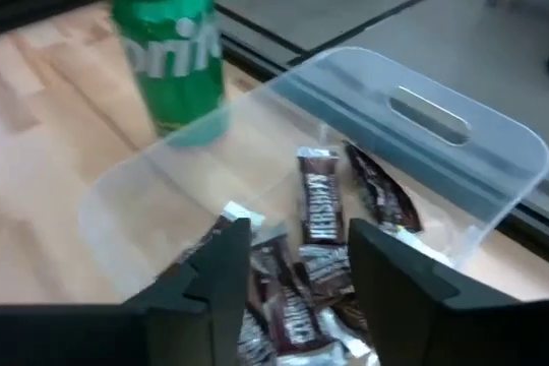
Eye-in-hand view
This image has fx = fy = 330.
fingertips to the dark brown candy bar at x=386, y=201, forward component along the gripper's pointing direction only (inches)? A rough figure will do. Digits only. -> 4
Which way is the dark brown candy bar at x=386, y=201 from the gripper, left or right? -> right
